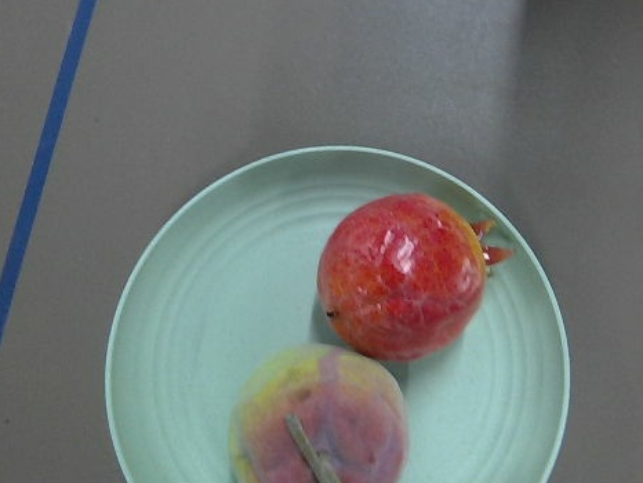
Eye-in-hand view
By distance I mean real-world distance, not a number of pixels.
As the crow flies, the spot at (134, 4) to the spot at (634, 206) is 30.7 centimeters.
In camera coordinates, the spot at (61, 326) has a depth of 35.8 centimeters.
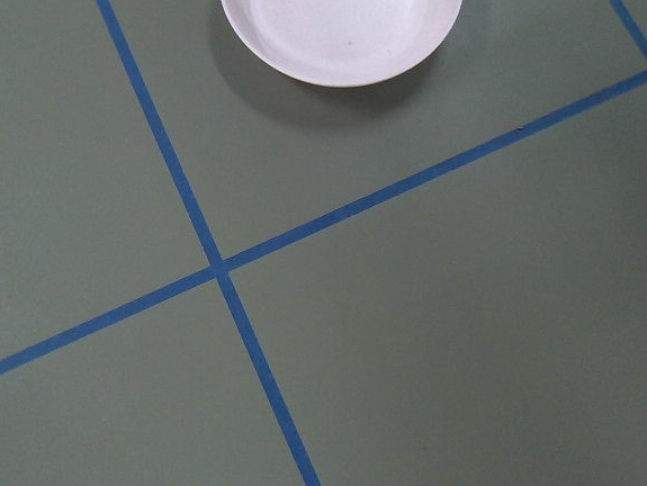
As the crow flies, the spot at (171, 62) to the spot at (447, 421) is 36.1 centimeters.
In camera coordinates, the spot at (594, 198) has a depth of 42.3 centimeters.
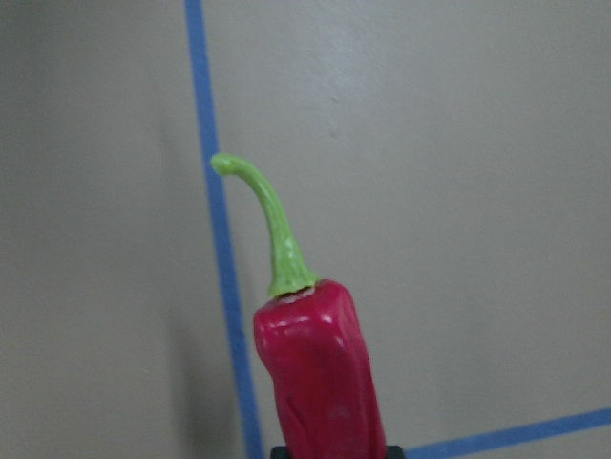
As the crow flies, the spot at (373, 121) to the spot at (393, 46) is 5.3 centimeters.
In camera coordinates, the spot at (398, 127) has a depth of 27.3 centimeters.
